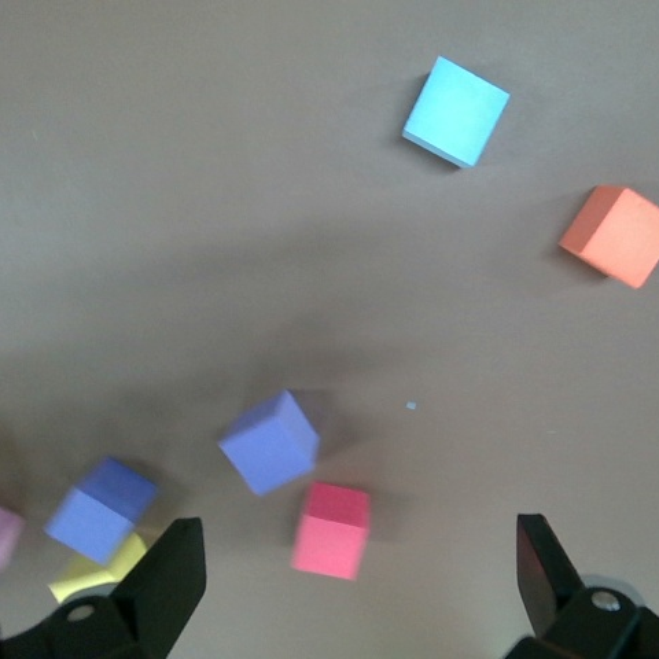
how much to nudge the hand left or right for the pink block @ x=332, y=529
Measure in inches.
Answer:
1.8 in left.
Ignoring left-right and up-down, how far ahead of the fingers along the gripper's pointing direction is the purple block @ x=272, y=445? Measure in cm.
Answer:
~30.1 cm.
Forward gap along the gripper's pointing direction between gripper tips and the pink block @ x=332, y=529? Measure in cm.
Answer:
~32.0 cm.
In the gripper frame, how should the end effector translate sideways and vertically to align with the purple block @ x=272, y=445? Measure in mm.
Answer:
96 mm left, 77 mm down.
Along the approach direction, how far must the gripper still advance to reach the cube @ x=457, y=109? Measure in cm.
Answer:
~26.1 cm.
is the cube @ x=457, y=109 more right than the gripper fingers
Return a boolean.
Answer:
True
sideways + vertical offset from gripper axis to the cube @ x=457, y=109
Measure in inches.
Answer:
2.4 in right, 7.8 in up.
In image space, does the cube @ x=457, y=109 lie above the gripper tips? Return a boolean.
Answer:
True.
